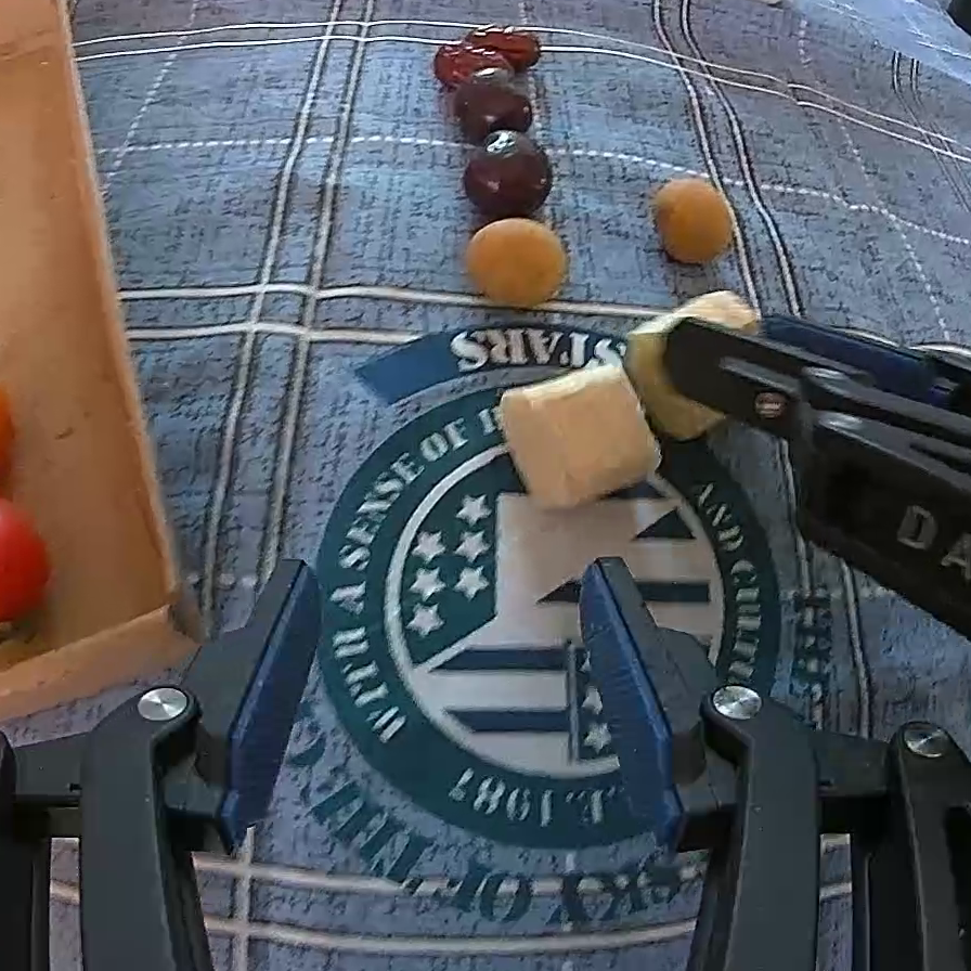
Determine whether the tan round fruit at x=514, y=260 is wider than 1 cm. Yes.
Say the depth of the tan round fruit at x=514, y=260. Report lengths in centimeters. Roughly 18.1 cm.
